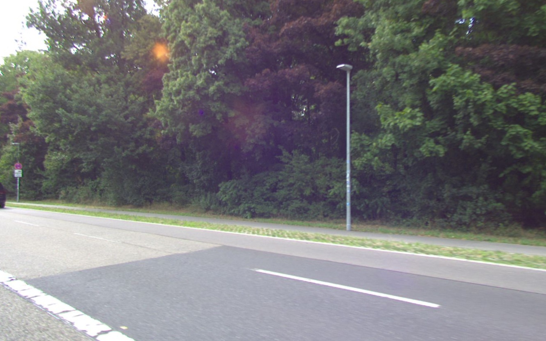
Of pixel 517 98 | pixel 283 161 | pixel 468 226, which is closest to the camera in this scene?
pixel 517 98

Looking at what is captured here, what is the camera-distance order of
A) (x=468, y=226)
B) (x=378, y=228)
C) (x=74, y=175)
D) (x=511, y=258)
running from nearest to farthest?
(x=511, y=258)
(x=468, y=226)
(x=378, y=228)
(x=74, y=175)

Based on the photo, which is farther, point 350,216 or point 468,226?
point 350,216

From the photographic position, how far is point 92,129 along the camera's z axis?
2933 cm

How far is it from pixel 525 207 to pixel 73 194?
32314 mm

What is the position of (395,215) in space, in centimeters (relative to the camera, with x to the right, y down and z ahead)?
(468, 166, 1564)

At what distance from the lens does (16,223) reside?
15.5 meters

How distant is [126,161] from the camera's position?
91.0ft

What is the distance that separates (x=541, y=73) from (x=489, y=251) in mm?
5816

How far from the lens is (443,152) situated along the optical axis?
456 inches

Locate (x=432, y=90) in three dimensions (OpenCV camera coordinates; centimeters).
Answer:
(462, -224, 1194)

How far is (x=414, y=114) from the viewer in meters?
12.0

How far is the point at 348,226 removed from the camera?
44.6 feet

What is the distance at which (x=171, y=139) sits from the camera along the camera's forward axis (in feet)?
77.7

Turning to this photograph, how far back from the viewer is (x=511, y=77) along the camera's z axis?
1107cm

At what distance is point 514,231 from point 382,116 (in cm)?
517

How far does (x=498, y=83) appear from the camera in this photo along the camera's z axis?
1125cm

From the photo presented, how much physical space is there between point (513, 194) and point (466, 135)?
2938mm

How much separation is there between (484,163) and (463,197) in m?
1.27

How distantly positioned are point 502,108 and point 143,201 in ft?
71.2

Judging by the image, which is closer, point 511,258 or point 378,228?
point 511,258

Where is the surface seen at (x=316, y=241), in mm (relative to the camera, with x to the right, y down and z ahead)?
(1063, 1698, 9997)

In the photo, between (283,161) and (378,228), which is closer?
(378,228)
